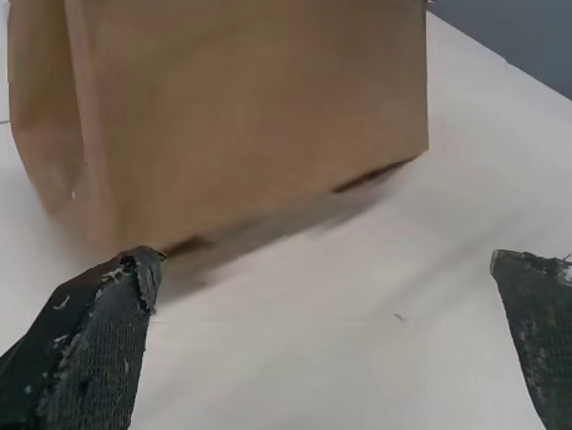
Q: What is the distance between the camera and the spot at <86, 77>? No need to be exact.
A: Looks like 16 centimetres.
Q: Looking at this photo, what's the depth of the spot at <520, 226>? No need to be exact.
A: I'd estimate 36 centimetres.
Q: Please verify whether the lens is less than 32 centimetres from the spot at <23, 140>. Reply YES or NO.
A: YES
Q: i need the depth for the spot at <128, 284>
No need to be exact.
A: Depth: 9 centimetres.
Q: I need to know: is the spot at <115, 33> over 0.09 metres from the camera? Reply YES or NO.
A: YES
